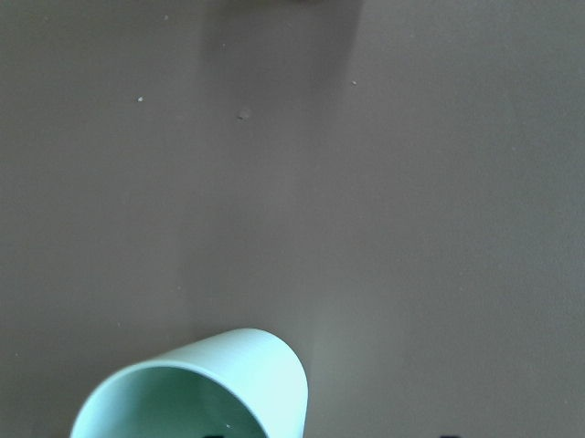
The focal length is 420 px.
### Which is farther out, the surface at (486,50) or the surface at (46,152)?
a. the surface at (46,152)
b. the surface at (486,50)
a

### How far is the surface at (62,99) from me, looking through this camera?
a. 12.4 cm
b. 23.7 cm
b

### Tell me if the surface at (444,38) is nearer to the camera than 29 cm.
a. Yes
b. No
a

